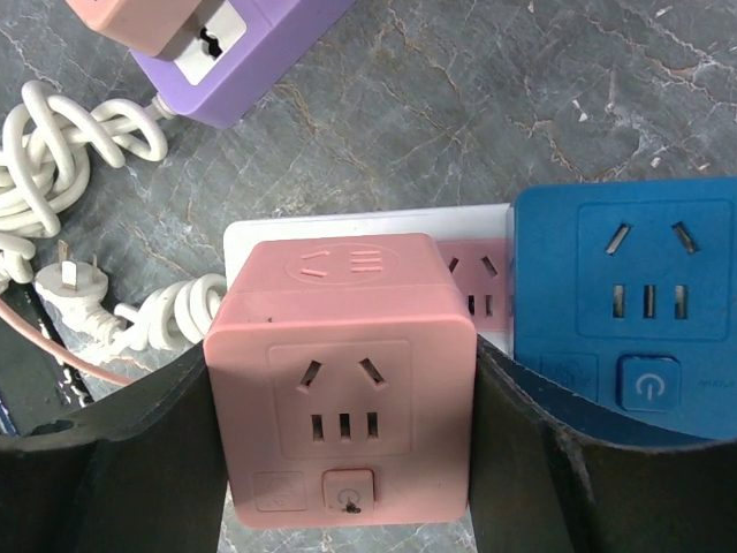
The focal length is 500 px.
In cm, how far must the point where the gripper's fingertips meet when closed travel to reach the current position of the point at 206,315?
9.5

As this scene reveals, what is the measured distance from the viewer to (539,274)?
4.70 inches

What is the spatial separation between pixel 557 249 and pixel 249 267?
3.07 inches

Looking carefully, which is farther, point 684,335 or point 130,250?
point 130,250

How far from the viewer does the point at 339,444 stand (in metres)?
0.115

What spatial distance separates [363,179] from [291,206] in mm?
37

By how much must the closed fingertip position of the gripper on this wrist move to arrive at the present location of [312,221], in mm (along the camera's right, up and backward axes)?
(-16, 39, -50)

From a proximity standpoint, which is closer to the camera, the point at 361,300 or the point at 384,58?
the point at 361,300

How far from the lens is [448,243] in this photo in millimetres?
184

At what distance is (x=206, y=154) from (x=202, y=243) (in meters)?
0.044

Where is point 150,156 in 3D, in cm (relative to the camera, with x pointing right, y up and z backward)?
(-10.5, 5.8, -23.6)

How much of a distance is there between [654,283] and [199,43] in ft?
0.613

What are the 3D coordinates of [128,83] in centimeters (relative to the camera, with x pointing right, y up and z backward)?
(-12.2, 9.8, -24.8)

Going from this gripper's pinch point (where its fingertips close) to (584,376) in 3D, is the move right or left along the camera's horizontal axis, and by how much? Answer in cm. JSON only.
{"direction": "right", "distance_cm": 5.8}

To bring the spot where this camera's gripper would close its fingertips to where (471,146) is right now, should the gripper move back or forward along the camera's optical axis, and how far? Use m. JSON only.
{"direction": "forward", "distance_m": 0.058}

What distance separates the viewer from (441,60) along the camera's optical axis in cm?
20.6

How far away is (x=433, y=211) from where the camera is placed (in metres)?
0.185

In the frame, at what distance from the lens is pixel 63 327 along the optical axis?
0.277 metres

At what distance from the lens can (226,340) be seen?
0.105 meters

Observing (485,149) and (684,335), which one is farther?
(485,149)

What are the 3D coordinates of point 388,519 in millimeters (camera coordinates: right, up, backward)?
(5, -61, -124)

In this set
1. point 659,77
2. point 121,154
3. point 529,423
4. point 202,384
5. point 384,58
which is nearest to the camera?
point 529,423

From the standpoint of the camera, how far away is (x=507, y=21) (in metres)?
0.198

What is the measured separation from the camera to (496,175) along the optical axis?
205 millimetres

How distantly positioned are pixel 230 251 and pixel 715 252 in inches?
6.53

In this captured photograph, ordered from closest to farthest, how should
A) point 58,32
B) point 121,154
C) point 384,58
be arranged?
point 384,58 → point 121,154 → point 58,32

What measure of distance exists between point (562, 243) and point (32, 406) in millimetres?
313
